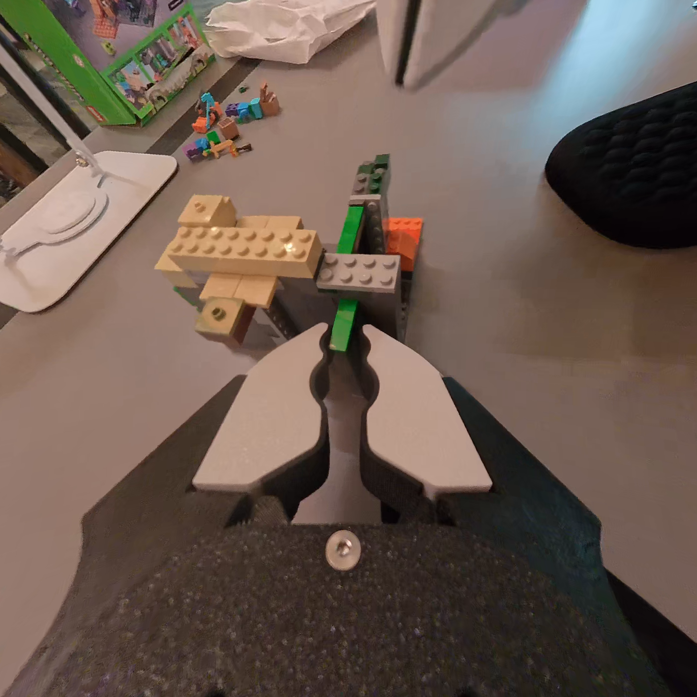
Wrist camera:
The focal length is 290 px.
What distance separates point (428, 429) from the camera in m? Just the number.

0.077

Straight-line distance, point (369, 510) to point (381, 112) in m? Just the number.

0.376

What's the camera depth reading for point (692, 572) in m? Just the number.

0.123

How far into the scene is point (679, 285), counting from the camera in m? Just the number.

0.176

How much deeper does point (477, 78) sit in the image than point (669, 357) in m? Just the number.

0.149

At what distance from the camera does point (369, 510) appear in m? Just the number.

0.155

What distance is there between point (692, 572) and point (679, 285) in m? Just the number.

0.152

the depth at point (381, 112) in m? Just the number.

0.315

